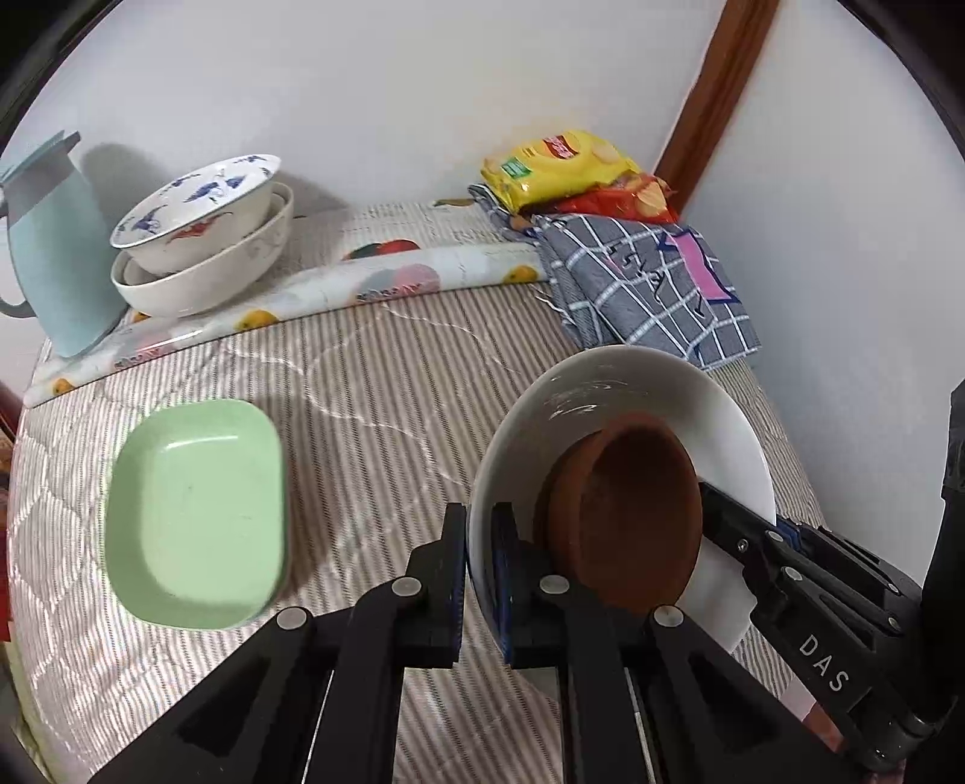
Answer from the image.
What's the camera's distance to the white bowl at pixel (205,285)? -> The white bowl at pixel (205,285) sits about 8.7 inches away.
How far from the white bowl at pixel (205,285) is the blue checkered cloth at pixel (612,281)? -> Estimated: 13.2 inches.
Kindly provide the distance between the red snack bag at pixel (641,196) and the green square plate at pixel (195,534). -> About 21.1 inches, straight-line.
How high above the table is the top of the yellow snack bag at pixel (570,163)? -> Its top is 4.8 inches up.
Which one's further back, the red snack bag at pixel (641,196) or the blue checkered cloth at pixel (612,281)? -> That would be the red snack bag.
